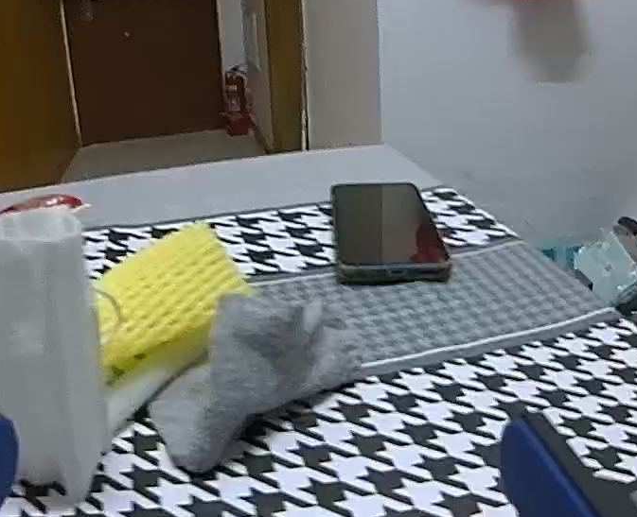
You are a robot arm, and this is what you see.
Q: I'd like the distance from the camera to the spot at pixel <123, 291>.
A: 0.9 feet
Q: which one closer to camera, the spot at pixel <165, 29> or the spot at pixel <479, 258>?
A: the spot at pixel <479, 258>
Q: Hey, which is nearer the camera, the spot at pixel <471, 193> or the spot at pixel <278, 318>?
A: the spot at pixel <278, 318>
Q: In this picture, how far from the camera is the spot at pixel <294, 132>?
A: 9.6 feet
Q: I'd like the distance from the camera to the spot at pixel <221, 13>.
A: 11.9 feet
